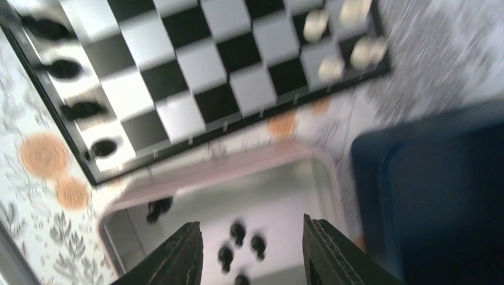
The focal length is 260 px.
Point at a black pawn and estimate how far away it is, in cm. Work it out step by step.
Location: (236, 231)
Edge pixels: (238, 222), (238, 246)
Size in the image = 246 - 222 = 24 px
True size ≈ 2.4 cm
Depth = focal length * true size / size in the image = 260 * 2.4 / 24 = 26.0 cm
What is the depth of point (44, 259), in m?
0.240
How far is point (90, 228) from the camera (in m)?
0.239
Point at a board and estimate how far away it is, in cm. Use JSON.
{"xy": [198, 66], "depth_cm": 20.5}
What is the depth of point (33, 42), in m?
0.188
